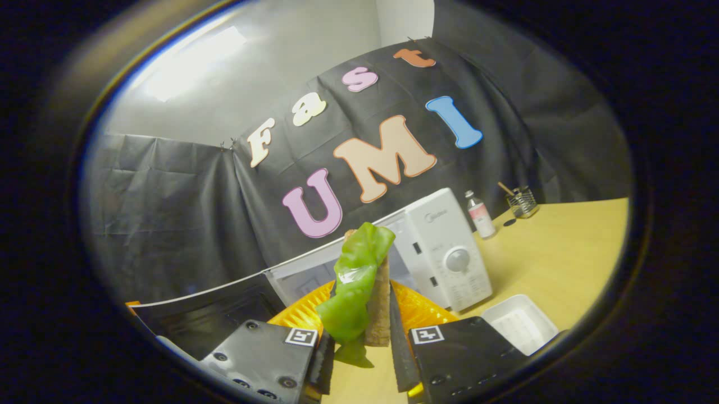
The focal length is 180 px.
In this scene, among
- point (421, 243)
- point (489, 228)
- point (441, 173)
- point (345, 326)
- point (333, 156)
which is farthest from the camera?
point (333, 156)

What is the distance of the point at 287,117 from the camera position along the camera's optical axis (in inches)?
35.37

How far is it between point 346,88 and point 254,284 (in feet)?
3.440

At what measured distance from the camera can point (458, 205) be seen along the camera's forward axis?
0.793ft

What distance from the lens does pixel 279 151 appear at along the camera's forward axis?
35.19 inches

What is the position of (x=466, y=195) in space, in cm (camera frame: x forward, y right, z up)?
(55.3, 37.0, 4.4)

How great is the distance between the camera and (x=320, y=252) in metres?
0.307

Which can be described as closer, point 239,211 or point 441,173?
point 441,173

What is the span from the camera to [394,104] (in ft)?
2.301

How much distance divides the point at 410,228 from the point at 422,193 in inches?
17.89

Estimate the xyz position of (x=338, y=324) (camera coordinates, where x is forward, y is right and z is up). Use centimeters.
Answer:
(6.6, -1.0, -6.2)

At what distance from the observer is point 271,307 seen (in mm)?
258

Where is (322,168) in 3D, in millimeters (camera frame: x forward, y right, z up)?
(794, -179, 197)

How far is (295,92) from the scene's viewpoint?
0.907 metres

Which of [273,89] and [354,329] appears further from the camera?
[273,89]

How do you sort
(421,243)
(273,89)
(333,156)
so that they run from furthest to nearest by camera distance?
(273,89)
(333,156)
(421,243)

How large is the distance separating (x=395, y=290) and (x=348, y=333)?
0.173 feet

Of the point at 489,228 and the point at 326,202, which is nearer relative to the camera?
the point at 489,228

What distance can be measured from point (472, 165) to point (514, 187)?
23.9 centimetres

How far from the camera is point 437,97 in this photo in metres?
0.641

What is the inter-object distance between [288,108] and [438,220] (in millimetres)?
1140

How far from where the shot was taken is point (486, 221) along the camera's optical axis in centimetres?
50.5

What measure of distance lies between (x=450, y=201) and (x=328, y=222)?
60.8 centimetres
